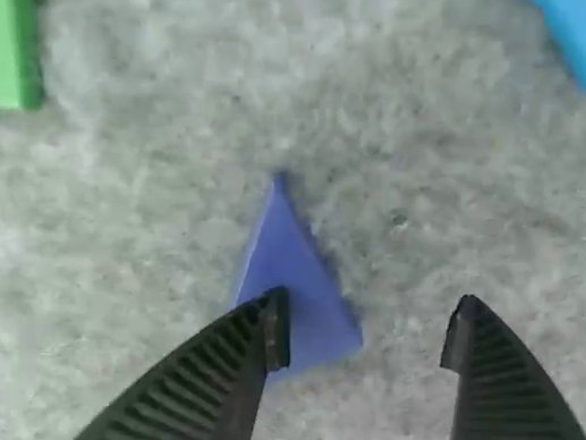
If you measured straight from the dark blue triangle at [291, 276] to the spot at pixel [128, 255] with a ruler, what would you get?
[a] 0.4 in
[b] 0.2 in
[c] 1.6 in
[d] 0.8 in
c
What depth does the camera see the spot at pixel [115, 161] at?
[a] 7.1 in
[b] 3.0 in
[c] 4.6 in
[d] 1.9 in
c
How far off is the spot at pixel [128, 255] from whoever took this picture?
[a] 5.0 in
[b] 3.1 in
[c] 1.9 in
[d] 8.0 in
a
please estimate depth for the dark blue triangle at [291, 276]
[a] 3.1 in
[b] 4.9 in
b
